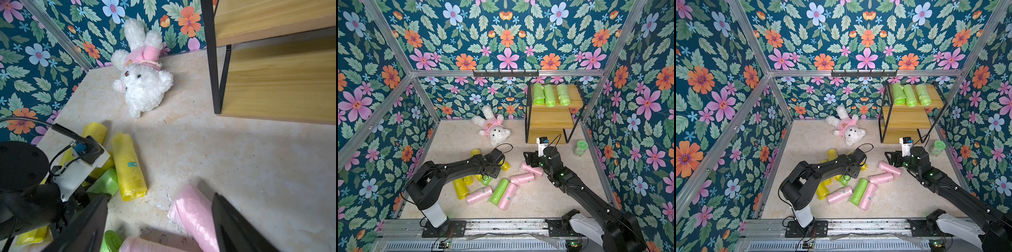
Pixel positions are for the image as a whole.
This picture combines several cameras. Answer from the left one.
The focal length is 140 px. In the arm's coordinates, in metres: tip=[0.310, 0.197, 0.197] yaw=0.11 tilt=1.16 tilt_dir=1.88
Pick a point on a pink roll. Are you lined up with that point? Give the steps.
Pink roll: at (193, 213)
Going straight down, the gripper lands at: (201, 222)
Offset right in the image: about -0.009 m
Offset up in the image: about 0.010 m
Image right, in the arm's axes = (cos(yaw), sin(yaw)) = (cos(0.11), sin(0.11)) = (0.994, 0.110)
Image up, in the arm's axes = (-sin(yaw), cos(yaw)) = (-0.110, 0.994)
Move = offset right * image right + offset up * image up = -0.009 * (0.994, 0.110) + 0.010 * (-0.110, 0.994) = (-0.010, 0.009) m
Target = tip + move = (0.310, 0.197) + (-0.010, 0.009) = (0.300, 0.206) m
Distance to move = sqrt((-0.010)^2 + 0.009^2) = 0.013 m
Lined up (within 0.02 m)? 0.013 < 0.02, so yes
